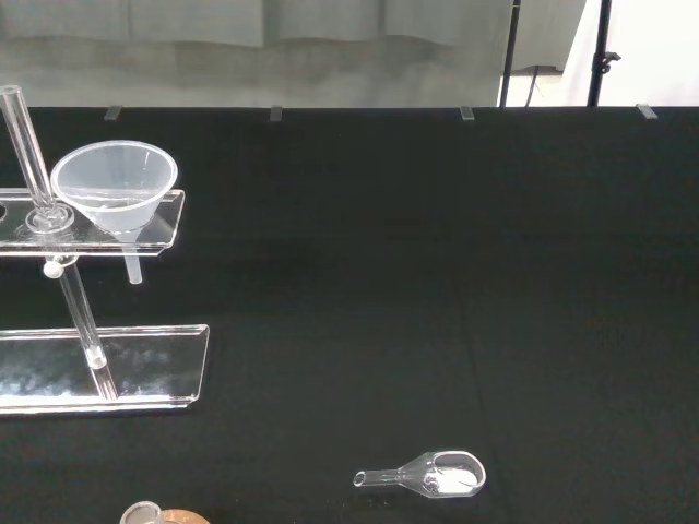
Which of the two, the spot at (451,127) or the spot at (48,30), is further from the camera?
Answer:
the spot at (48,30)
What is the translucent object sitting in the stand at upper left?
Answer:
A plastic funnel
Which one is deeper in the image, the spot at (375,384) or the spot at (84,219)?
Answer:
the spot at (375,384)
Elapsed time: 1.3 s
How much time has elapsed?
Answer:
1.3 s
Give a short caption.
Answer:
Clear labware on a black surface
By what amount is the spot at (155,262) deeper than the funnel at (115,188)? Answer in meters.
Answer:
0.232 m
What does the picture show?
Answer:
A clear plastic stand holding a translucent funnel sits at the left of a black-covered surface, with a small clear glass piece lying near the bottom.
